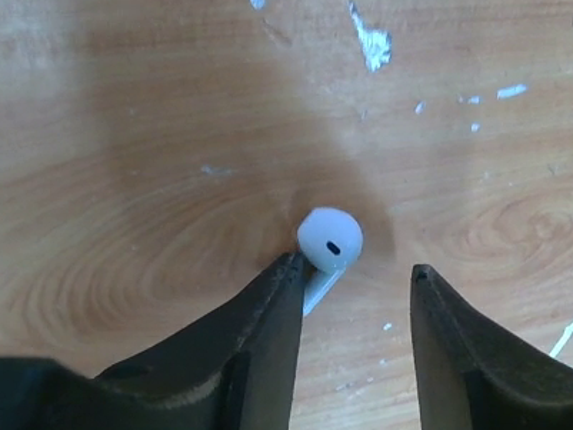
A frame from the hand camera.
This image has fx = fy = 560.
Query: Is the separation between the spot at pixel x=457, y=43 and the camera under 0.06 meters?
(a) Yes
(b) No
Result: (b) No
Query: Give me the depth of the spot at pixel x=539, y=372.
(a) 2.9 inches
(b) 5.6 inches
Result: (a) 2.9 inches
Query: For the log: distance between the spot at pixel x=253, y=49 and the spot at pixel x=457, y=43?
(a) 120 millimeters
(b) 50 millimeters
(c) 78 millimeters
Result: (b) 50 millimeters
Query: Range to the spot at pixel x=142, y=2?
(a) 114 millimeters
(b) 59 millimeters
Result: (a) 114 millimeters
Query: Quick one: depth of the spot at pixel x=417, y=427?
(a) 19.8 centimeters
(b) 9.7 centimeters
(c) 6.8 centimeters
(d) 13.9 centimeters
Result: (a) 19.8 centimeters
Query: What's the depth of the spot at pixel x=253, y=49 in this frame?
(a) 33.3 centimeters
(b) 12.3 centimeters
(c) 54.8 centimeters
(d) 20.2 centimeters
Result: (b) 12.3 centimeters
